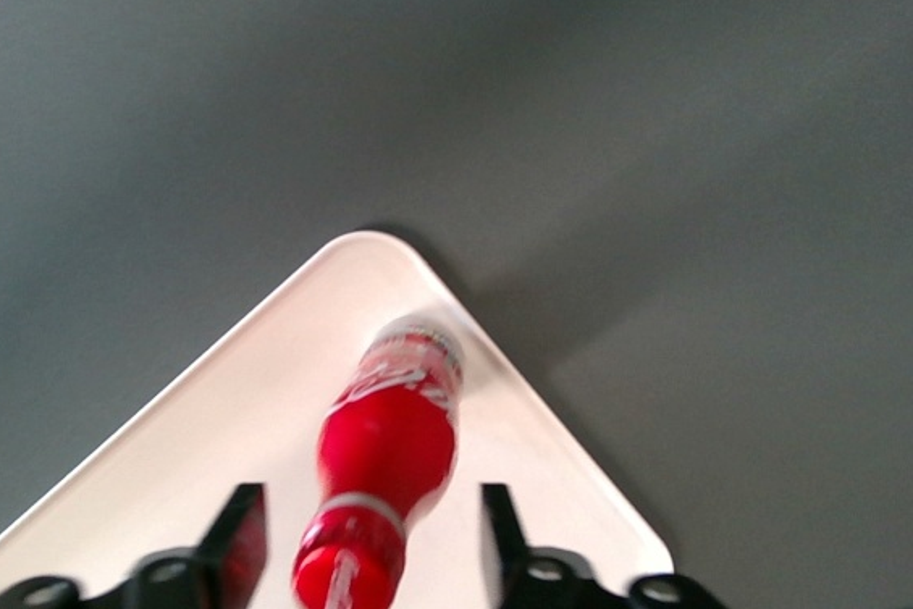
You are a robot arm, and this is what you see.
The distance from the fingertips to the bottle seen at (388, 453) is 34 mm.
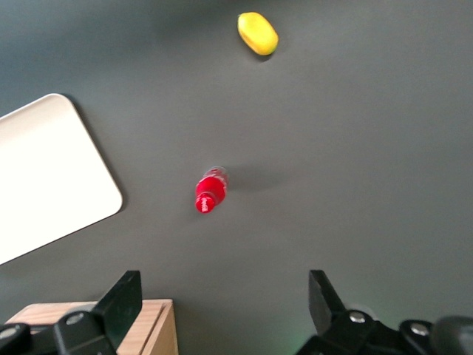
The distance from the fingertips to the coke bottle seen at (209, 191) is 287 mm.
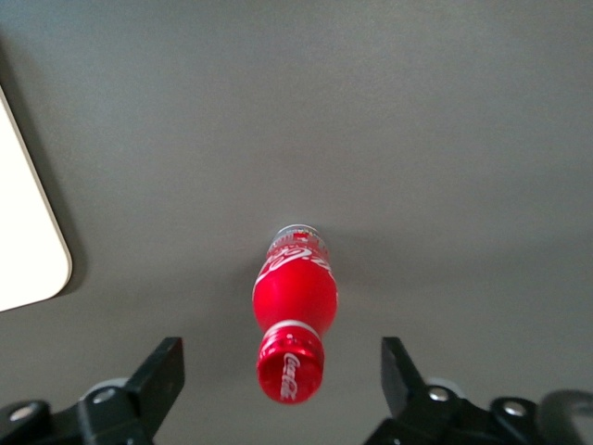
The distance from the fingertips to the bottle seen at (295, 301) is 29 mm.
